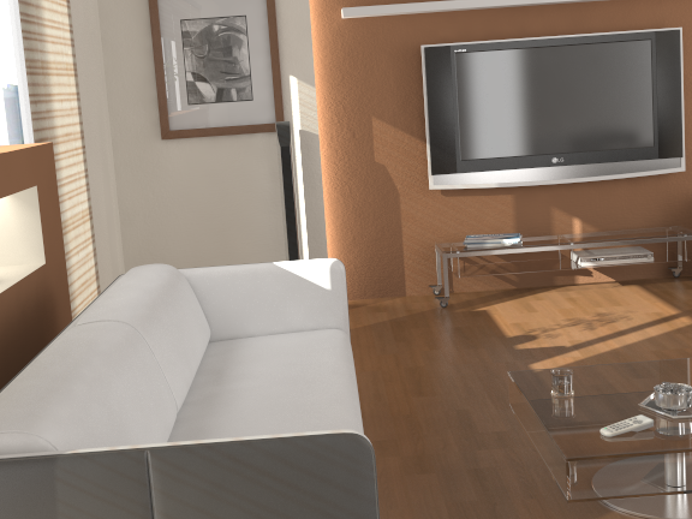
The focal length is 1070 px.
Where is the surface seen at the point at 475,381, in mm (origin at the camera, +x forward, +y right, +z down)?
(4789, 580, 547)

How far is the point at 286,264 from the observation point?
4.33 metres

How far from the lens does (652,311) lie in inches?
231

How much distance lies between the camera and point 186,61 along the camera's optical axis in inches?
246

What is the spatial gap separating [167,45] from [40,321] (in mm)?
2568

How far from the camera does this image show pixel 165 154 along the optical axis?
6332 millimetres

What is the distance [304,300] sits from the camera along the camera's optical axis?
434 cm

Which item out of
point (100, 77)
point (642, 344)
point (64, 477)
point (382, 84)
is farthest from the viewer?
point (382, 84)

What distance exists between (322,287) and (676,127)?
126 inches

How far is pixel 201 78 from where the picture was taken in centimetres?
626

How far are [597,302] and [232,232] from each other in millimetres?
2200

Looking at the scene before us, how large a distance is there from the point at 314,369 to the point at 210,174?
287 cm

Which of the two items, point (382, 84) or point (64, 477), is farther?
point (382, 84)

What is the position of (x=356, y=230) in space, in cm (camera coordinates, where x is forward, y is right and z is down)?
(669, 6, -19)

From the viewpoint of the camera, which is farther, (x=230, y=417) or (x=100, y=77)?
(x=100, y=77)

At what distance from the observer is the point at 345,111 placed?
6.57 m

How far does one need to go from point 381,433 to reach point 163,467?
2088 mm

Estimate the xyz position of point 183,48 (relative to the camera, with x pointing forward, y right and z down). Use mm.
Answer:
(6225, -954, -1235)

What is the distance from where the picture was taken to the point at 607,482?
10.1 ft

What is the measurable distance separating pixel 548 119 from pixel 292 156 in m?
1.62

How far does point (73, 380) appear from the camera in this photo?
258 cm

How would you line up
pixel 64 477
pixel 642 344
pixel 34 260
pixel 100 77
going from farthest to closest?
pixel 100 77 > pixel 642 344 > pixel 34 260 > pixel 64 477
